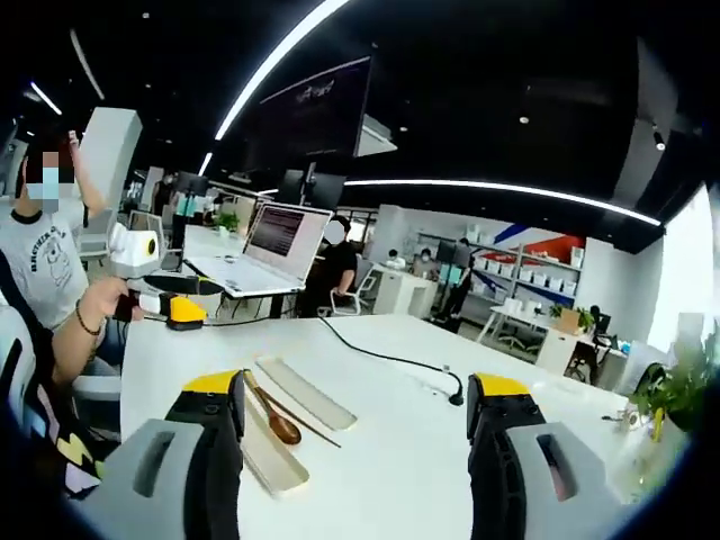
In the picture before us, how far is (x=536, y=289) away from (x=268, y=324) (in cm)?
497.8

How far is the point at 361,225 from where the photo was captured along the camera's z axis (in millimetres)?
6021

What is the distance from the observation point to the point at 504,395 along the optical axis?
2.85 inches

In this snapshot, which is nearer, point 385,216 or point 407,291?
point 407,291

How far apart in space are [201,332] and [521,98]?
9.623ft

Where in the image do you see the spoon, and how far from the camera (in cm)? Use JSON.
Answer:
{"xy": [276, 419], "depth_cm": 28.2}

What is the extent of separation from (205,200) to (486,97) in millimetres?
4327

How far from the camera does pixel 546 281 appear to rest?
3622 millimetres

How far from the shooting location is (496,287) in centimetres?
438.4

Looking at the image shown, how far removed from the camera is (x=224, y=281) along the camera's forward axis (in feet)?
1.755

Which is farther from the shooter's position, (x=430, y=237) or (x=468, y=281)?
(x=430, y=237)

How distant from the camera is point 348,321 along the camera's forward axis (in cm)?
88.1

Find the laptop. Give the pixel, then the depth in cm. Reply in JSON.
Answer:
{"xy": [264, 253], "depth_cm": 78.2}

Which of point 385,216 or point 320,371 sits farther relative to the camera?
point 385,216

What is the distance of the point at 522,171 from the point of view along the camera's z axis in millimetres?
2869

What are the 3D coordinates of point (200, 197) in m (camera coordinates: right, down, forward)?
(-2.644, -1.228, 3.263)

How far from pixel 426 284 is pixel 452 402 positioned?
12.172ft

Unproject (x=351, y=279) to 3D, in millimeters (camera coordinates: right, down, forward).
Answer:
(-47, 90, 2178)

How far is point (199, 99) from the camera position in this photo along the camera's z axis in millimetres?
2342

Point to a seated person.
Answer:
(45, 270)
